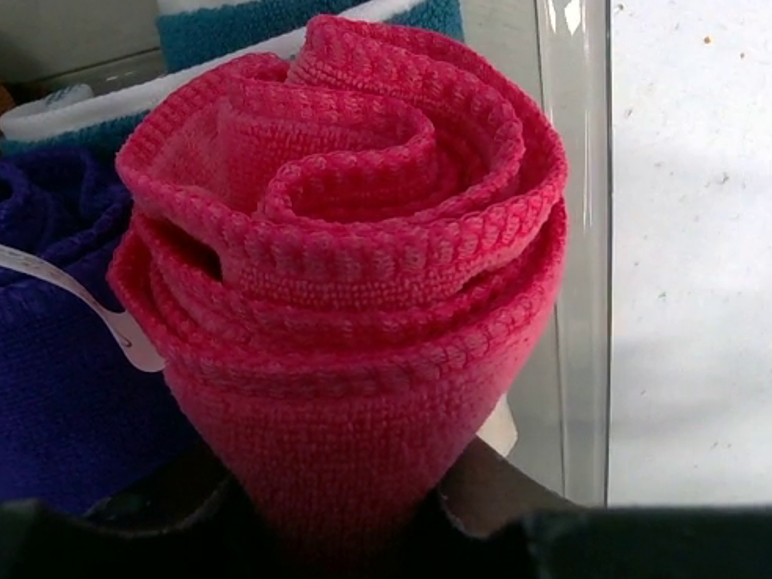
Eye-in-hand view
[request] Say whether the towel at (336, 264) is less than 0.2 m from the pincer tips.
[reply] Yep.
